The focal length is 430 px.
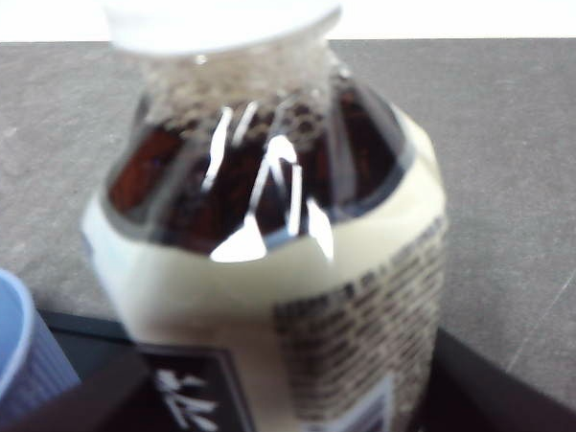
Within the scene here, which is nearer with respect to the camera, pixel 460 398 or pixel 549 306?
pixel 460 398

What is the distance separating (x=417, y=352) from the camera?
0.08 metres

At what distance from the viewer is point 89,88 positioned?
49.5 cm

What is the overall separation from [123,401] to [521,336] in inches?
8.57

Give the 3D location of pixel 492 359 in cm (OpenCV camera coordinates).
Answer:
(10.5, 7.4, 22.1)

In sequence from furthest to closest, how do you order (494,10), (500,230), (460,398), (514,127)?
(494,10), (514,127), (500,230), (460,398)

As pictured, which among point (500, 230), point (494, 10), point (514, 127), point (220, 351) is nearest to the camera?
point (220, 351)

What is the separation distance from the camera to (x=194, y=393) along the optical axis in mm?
71

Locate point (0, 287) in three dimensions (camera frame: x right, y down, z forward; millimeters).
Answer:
(-99, 25, 153)

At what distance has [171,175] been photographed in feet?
0.34

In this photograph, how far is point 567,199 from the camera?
297mm

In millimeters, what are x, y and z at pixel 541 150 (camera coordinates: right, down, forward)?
(201, -52, 339)

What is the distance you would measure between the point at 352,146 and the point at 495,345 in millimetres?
153

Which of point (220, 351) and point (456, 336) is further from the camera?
point (456, 336)

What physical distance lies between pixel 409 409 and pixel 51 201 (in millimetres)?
345

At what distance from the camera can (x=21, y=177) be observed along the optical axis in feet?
1.25

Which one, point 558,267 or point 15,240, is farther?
point 15,240

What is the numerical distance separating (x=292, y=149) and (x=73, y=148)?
0.36 metres

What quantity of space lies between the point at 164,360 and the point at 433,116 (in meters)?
0.38

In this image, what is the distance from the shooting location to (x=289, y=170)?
0.279ft

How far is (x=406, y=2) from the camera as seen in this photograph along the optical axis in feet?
1.60

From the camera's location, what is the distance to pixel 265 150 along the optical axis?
0.10m

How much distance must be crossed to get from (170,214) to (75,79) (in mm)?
526
